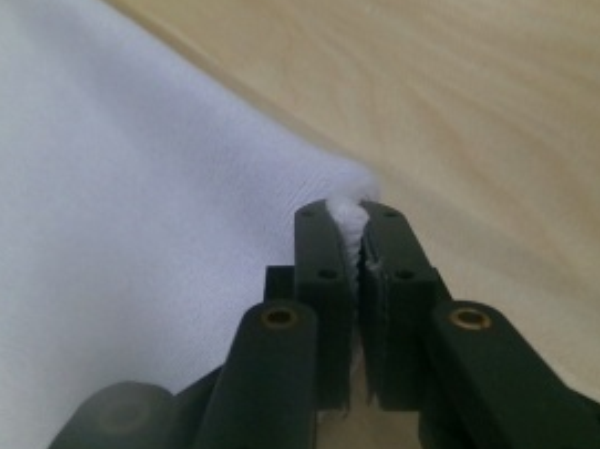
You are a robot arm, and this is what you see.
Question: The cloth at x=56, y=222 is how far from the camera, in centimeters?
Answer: 16.4

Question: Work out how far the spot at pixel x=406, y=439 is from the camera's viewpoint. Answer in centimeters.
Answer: 10.8

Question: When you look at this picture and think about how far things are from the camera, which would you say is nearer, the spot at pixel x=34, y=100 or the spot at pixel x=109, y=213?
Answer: spot at pixel x=109, y=213

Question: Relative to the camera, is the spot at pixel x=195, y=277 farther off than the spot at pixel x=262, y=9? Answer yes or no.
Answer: No

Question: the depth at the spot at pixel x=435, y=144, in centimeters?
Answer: 13.6

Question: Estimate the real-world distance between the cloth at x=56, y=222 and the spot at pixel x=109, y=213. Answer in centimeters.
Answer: 2.1

